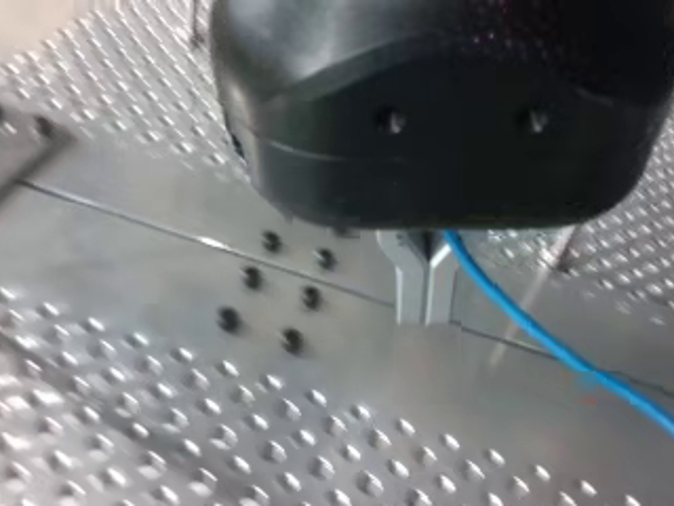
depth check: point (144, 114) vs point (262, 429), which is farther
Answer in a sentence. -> Of point (144, 114) and point (262, 429), the one farther from the camera is point (144, 114).
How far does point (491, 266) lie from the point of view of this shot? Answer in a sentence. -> The range from the camera to point (491, 266) is 363 millimetres.
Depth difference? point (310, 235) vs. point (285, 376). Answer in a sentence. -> The distance from the camera to point (310, 235) exceeds that to point (285, 376) by 72 millimetres.
